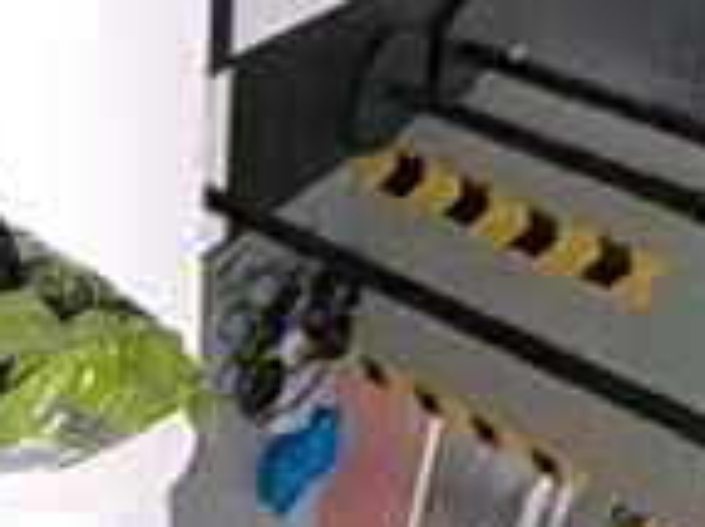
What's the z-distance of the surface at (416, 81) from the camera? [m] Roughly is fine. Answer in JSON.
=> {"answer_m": 2.8}
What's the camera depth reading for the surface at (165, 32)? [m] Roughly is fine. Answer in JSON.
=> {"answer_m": 0.7}
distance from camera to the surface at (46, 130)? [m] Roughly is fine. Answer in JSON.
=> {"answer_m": 0.6}
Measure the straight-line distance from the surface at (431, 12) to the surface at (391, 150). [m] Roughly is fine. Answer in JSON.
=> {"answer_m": 0.4}
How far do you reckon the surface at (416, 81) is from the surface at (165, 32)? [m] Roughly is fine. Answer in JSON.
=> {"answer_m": 2.1}
